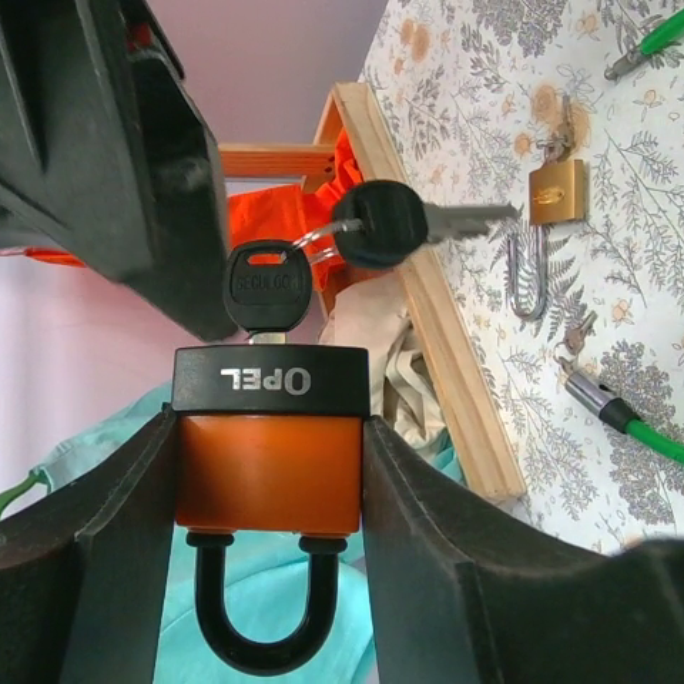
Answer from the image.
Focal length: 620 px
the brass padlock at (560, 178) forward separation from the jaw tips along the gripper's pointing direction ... 329 mm
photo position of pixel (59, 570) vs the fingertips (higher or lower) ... lower
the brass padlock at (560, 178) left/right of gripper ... right
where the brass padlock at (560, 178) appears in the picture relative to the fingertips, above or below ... above
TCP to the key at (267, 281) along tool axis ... 27 mm
